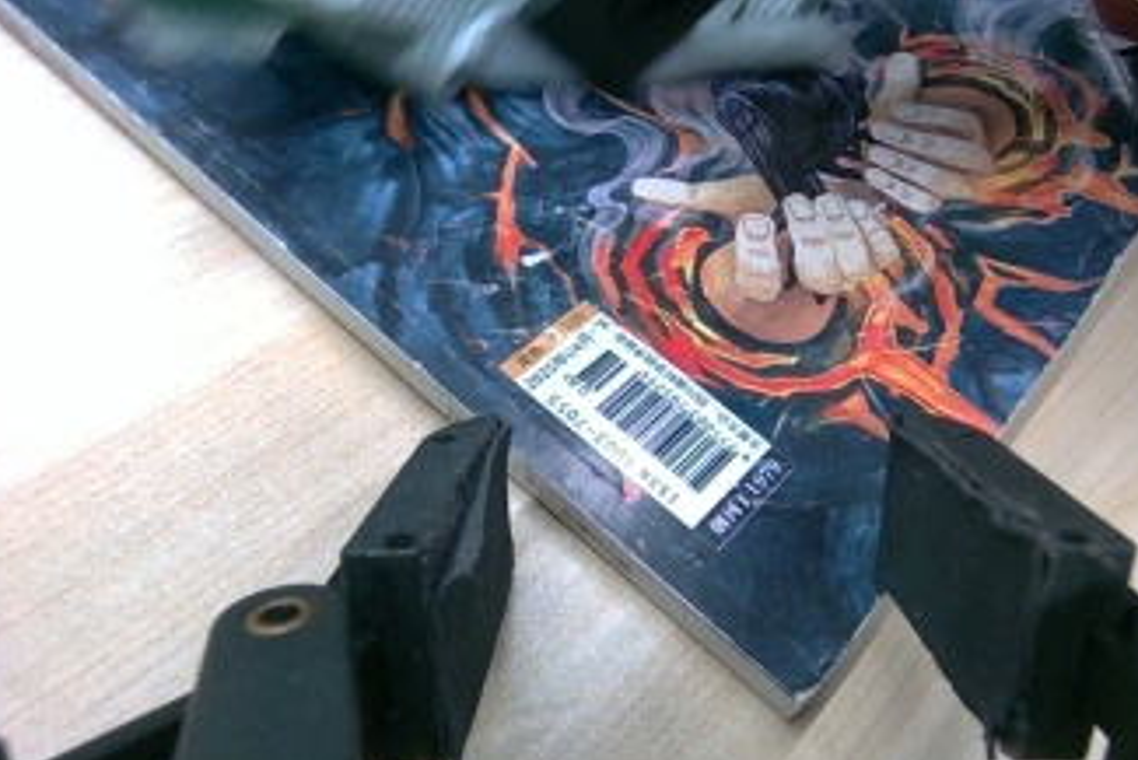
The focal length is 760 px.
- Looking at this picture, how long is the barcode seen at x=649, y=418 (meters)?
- 0.039 m
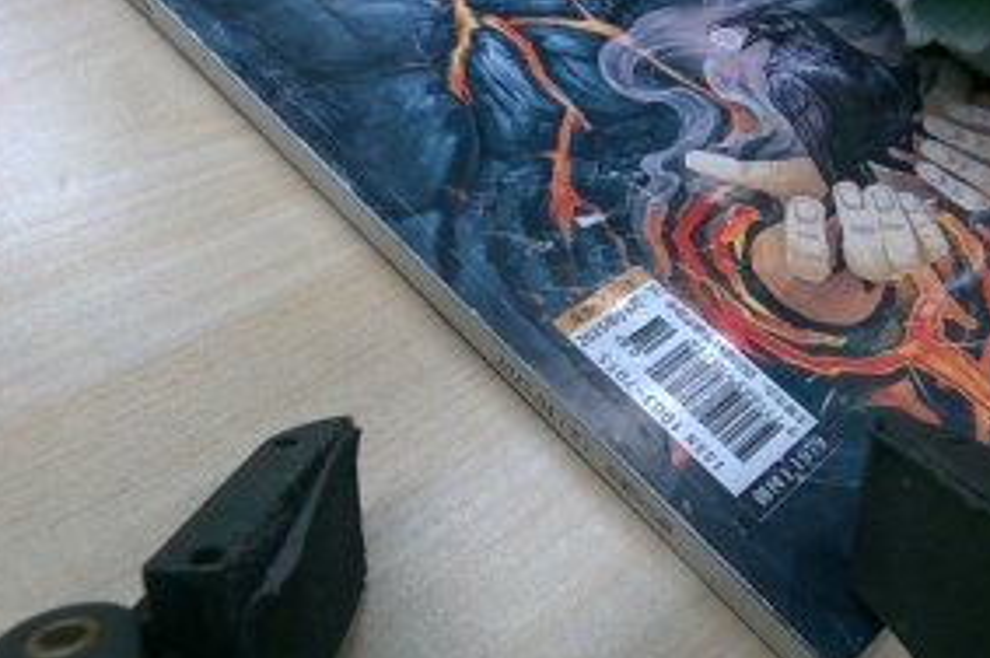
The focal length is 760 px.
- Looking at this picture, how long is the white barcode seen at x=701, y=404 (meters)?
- 0.040 m
